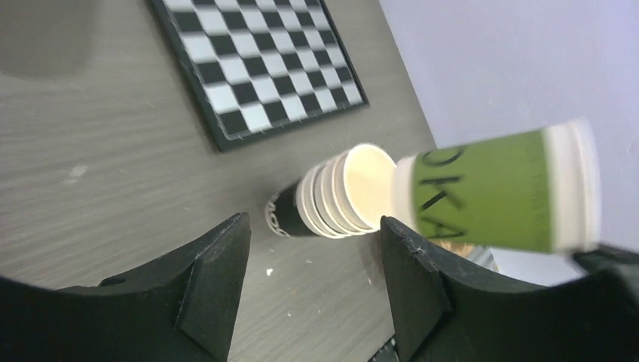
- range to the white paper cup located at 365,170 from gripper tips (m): 0.187
